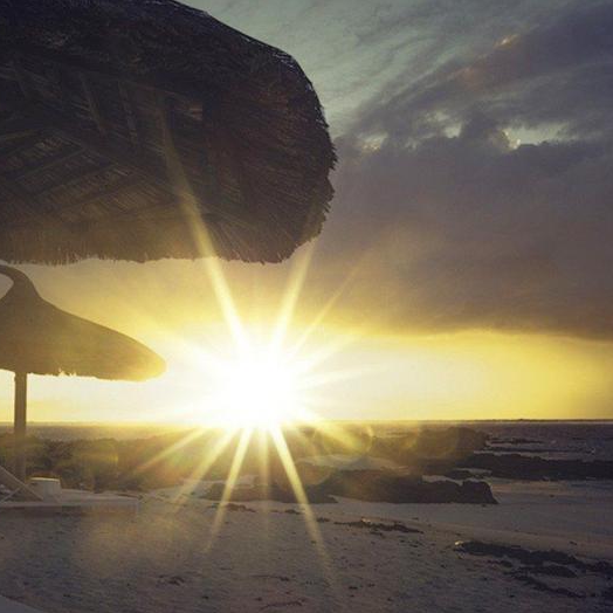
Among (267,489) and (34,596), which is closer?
(34,596)

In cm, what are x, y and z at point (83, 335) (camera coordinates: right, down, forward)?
(-320, 41, 1101)

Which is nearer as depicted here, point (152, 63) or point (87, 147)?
point (152, 63)

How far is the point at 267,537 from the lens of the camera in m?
10.4

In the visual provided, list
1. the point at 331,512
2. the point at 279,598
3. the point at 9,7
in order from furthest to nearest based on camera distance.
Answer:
1. the point at 331,512
2. the point at 279,598
3. the point at 9,7

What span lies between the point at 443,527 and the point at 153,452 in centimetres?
1169

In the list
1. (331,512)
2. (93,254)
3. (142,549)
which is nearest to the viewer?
(93,254)

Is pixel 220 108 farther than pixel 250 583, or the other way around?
pixel 250 583

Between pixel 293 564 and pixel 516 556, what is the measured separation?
364cm

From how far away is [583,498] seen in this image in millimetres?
23946

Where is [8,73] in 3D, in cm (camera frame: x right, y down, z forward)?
(-146, -114, 382)

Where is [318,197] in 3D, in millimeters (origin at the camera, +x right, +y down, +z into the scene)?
(51, -594, 4520)

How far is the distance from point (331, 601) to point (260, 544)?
10.2 ft

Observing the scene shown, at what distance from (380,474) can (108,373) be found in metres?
10.9

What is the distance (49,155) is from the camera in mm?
4526

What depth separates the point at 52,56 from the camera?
3200mm

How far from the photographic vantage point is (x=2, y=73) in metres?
3.82

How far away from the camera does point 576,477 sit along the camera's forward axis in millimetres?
34126

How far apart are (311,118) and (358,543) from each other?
26.1 feet

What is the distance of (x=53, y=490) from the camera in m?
11.7

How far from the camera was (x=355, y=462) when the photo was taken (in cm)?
3149

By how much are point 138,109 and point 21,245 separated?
204 centimetres

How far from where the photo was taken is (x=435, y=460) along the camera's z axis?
33.2 meters
